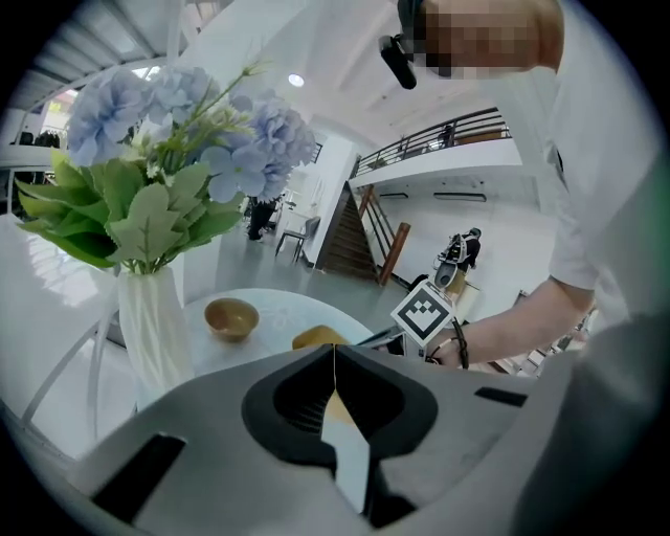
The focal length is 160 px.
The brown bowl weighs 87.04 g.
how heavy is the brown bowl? 87.04 g
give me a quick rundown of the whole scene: A gripper is in front of a round white table in a bright, white indoor space, with blue flowers and a brown bowl nearby. A person in a white top is on the right, reaching toward a device with a black-and-white square marker. Stairs and an upper level with a railing are in the background.
Report the depth value at the container near <319, 337>. Use m. 0.3 m.
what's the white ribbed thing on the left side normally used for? It's a vase, normally used for holding flowers.
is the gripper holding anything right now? Nothing, it looks empty
